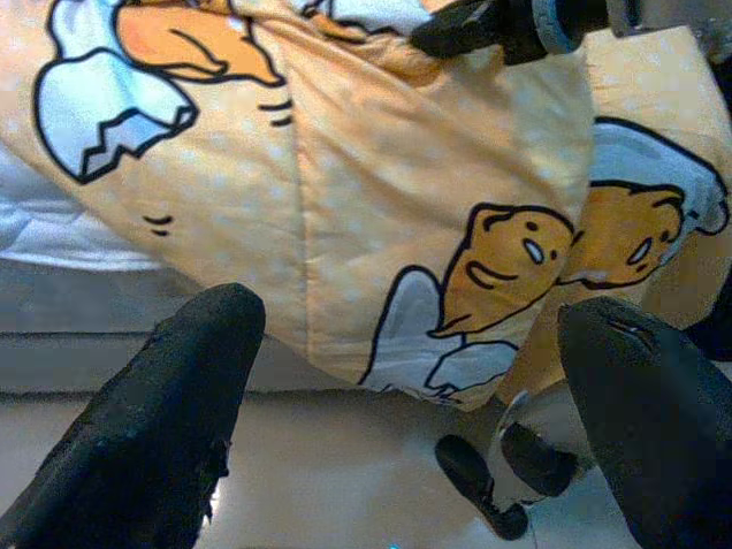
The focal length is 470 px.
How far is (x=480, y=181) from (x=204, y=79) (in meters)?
0.231

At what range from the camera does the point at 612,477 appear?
77 mm

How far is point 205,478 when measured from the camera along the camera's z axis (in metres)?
0.075

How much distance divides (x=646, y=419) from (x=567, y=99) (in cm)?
36.6

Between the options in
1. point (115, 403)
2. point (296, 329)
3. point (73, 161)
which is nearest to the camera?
point (115, 403)

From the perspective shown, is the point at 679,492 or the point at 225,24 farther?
the point at 225,24

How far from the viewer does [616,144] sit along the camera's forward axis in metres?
0.390

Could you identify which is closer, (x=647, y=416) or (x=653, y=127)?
(x=647, y=416)

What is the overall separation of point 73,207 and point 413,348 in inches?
13.19

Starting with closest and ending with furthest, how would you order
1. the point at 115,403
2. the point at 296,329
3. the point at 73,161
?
the point at 115,403 < the point at 73,161 < the point at 296,329

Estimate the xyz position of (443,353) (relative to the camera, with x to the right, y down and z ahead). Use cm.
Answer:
(7.9, 8.1, 47.8)

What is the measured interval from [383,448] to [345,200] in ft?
1.865

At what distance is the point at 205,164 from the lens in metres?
0.354

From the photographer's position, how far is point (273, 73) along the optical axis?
0.372 m

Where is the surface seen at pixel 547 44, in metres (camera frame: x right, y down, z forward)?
(0.107, -0.136, 0.274)

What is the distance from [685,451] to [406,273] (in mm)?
339

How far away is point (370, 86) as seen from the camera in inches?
14.40

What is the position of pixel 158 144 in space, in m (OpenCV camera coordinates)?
(-0.155, -0.097, 0.350)

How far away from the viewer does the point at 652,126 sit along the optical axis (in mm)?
392

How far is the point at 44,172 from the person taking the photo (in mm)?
361

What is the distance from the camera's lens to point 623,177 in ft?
1.313

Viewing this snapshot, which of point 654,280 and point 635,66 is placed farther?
point 654,280

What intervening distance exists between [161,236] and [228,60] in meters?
0.150
